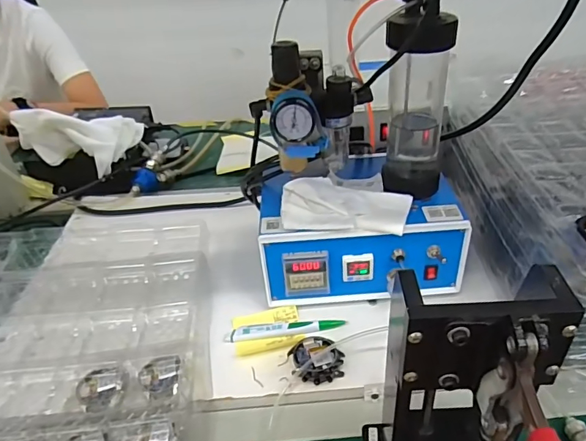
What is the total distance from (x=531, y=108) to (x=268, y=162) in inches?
14.95

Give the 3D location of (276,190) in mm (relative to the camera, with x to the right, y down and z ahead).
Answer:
(-18, -34, 547)

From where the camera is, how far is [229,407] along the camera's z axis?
1.468ft

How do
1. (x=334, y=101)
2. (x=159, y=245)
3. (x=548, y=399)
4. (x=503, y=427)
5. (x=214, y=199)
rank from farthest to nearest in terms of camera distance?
(x=214, y=199) → (x=159, y=245) → (x=334, y=101) → (x=548, y=399) → (x=503, y=427)

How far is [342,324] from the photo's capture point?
1.686ft

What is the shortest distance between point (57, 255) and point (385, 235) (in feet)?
1.380

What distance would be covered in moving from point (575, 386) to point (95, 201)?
72.2 centimetres

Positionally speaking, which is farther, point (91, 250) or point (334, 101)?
point (91, 250)

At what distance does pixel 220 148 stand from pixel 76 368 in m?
0.579

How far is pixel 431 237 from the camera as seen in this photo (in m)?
0.498

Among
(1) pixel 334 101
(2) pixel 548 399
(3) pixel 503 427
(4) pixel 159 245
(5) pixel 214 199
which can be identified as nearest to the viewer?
(3) pixel 503 427

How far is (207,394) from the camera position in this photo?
1.497 ft

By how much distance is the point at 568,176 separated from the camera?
18.39 inches

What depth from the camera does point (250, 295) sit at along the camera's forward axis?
594mm

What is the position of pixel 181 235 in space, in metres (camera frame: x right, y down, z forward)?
(-0.143, 0.021, 0.613)

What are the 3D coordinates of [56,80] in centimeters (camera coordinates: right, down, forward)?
(-54.9, -32.4, 115.1)

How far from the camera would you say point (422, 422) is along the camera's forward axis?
336 mm

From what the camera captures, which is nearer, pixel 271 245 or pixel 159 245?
pixel 271 245

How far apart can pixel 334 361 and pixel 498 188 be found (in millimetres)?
271

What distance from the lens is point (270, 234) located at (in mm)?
495

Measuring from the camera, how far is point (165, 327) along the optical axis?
1.709ft

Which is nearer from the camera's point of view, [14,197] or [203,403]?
[203,403]

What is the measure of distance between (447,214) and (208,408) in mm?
322
